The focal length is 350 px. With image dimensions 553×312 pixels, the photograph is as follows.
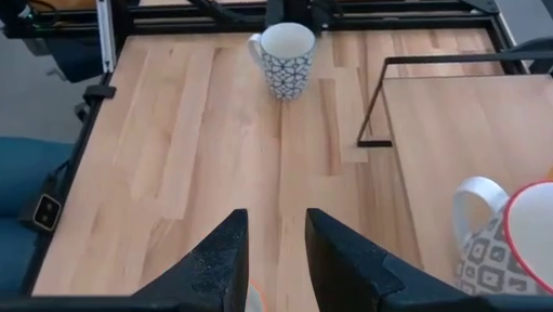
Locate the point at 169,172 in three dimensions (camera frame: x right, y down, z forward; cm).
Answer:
(-17.2, 2.7, 54.7)

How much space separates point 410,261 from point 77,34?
788 millimetres

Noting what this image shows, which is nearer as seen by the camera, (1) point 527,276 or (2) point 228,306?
(2) point 228,306

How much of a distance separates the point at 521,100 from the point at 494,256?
264 millimetres

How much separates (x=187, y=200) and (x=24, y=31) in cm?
59.0

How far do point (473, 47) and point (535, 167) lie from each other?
398 millimetres

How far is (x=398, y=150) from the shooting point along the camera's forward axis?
0.392 meters

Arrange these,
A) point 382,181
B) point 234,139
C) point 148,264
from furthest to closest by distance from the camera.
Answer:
1. point 234,139
2. point 382,181
3. point 148,264

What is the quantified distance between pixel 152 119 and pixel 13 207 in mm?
365

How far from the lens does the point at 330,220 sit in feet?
0.321

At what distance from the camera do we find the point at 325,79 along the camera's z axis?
655mm

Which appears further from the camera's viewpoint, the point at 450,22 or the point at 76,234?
the point at 450,22

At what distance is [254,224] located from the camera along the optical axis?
50.2 centimetres

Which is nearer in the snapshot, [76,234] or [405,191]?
[405,191]

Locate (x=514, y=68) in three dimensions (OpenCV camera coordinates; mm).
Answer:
(401, -147, 626)

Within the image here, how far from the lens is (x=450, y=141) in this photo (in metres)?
0.398

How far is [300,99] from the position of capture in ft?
2.066

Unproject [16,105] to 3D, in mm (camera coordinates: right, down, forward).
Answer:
(-1360, -265, 1711)

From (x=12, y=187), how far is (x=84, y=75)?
1.904 feet

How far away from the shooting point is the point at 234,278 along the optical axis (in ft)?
0.222

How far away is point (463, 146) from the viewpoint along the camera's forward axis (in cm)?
39.5

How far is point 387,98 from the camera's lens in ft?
1.418

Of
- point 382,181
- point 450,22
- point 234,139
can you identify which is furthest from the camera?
point 450,22
